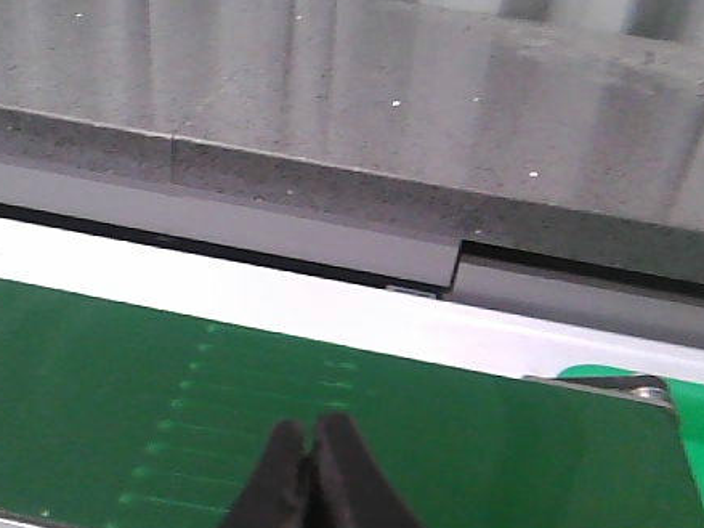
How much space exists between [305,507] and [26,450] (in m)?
0.274

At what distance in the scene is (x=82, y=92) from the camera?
0.614 metres

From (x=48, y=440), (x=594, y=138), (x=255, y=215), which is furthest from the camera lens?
(x=594, y=138)

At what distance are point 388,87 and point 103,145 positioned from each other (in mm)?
284

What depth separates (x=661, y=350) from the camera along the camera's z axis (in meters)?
0.596

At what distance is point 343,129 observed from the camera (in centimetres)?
62.7

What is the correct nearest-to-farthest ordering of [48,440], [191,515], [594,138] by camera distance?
[191,515], [48,440], [594,138]

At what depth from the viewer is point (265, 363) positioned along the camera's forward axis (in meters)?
0.394

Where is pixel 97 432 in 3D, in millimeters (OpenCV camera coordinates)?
(-110, 73, 337)

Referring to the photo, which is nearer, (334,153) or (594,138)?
(334,153)

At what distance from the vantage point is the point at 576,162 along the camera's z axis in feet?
2.074

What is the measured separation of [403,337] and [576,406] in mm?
172

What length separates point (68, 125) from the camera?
0.569m

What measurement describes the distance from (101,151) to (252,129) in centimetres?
11.3

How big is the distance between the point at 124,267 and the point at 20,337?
0.196 metres

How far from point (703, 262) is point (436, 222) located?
0.598ft

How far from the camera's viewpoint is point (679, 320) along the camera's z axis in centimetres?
60.3

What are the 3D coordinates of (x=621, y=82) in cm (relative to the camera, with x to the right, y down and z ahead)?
(28.6, -19.3, 86.5)

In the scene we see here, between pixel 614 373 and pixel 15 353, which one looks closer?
pixel 15 353

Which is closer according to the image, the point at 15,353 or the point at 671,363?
the point at 15,353

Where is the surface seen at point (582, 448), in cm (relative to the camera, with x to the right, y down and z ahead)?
(10.7, 8.6, 37.7)

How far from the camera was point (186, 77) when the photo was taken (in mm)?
680

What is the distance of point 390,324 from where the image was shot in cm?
56.8
